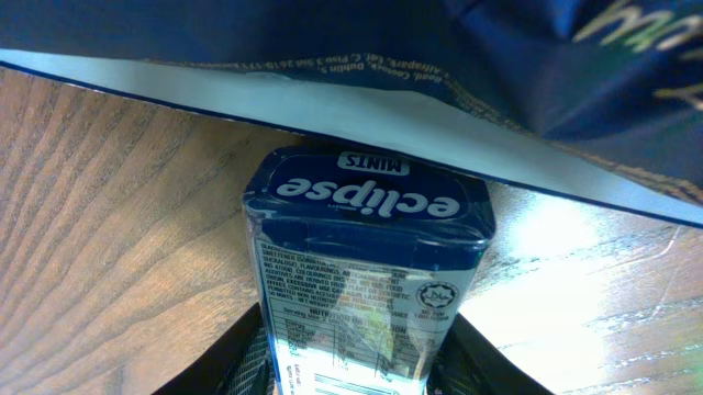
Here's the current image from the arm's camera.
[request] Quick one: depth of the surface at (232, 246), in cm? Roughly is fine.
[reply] 9 centimetres
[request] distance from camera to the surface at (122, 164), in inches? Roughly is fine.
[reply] 3 inches
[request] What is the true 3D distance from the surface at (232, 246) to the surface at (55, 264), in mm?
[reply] 69 millimetres
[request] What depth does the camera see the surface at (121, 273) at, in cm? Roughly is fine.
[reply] 11 centimetres
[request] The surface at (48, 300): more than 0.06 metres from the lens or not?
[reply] yes
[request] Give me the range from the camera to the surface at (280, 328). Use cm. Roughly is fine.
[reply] 7 centimetres
